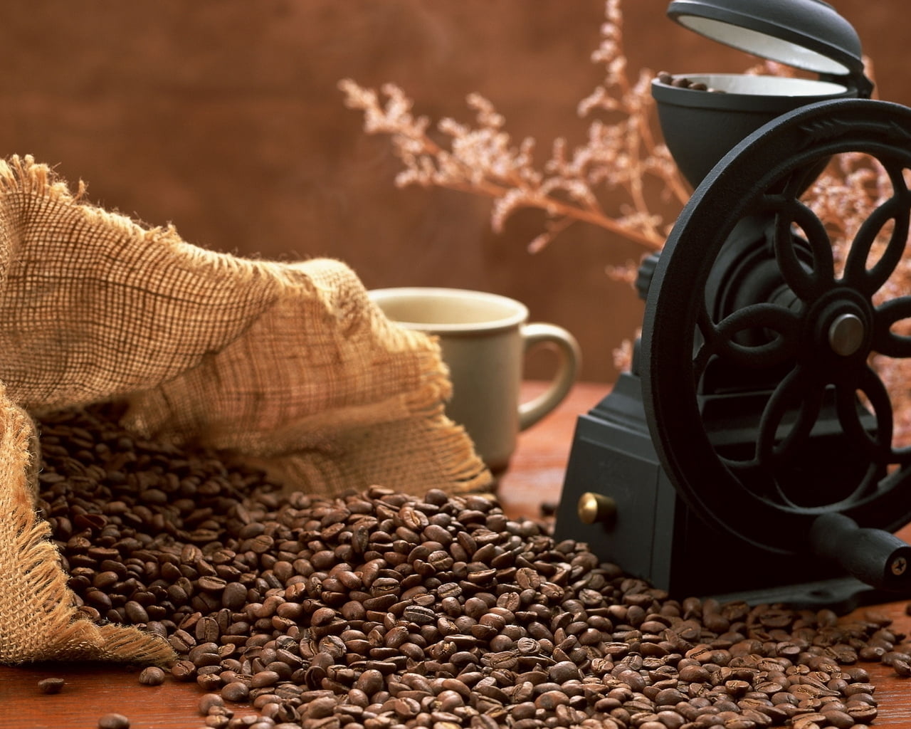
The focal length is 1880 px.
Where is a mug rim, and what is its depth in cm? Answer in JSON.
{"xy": [453, 295], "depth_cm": 95.5}
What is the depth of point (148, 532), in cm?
79.8
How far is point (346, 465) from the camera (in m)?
0.906
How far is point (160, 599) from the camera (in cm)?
76.3
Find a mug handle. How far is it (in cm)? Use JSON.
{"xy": [561, 374], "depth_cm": 95.7}
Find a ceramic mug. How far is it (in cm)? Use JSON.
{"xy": [487, 360], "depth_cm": 90.6}
